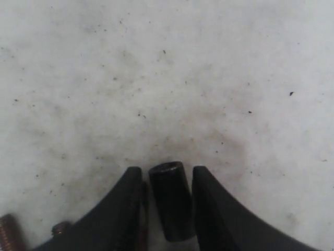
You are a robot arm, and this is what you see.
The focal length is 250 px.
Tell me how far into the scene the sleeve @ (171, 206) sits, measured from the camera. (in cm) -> It's about 11.5 cm away.
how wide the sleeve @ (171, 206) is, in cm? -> About 1.6 cm.
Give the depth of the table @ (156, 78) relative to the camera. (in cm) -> Around 13.0 cm.
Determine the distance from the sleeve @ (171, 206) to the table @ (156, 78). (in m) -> It's about 0.062 m.
